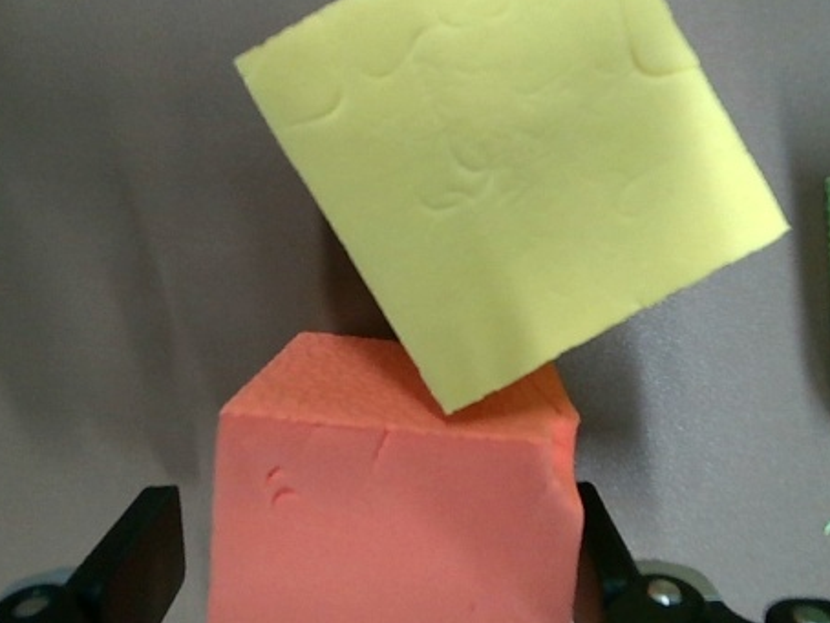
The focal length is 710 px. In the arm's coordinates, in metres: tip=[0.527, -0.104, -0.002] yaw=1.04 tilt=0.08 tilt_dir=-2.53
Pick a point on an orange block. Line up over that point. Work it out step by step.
Orange block: at (399, 536)
Where the gripper would land: (370, 503)
Gap right in the picture ≈ 0.012 m
Gap up in the picture ≈ 0.020 m (measured in the arm's xy plane; from this camera angle, the point appears below the landing spot)
Picture right, in the arm's axes = (cos(yaw), sin(yaw)) = (cos(1.04), sin(1.04)) = (0.506, 0.862)
Picture up, in the arm's axes = (-sin(yaw), cos(yaw)) = (-0.862, 0.506)
Move = gap right × picture right + gap up × picture up = 0.012 × (0.506, 0.862) + 0.020 × (-0.862, 0.506) = (-0.011, 0.020) m
Goal = tip + move = (0.527, -0.104) + (-0.011, 0.020) = (0.516, -0.084) m
Length of the move = √((-0.011)² + 0.020²) = 0.023 m
Lined up already (within 0.02 m)? 0.023 ≥ 0.02, so no
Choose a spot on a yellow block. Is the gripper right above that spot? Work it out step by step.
Yellow block: at (500, 119)
Where the gripper would land: (370, 503)
Gap right in the picture ≈ 0.027 m
Gap up in the picture ≈ 0.082 m
Picture right, in the arm's axes = (cos(yaw), sin(yaw)) = (cos(1.04), sin(1.04)) = (0.506, 0.862)
Picture up, in the arm's axes = (-sin(yaw), cos(yaw)) = (-0.862, 0.506)
Move = gap right × picture right + gap up × picture up = 0.027 × (0.506, 0.862) + 0.082 × (-0.862, 0.506) = (-0.057, 0.065) m
Goal = tip + move = (0.527, -0.104) + (-0.057, 0.065) = (0.470, -0.039) m
Length of the move = √((-0.057)² + 0.065²) = 0.086 m
Lined up (within 0.02 m)? 0.086 ≥ 0.02, so no
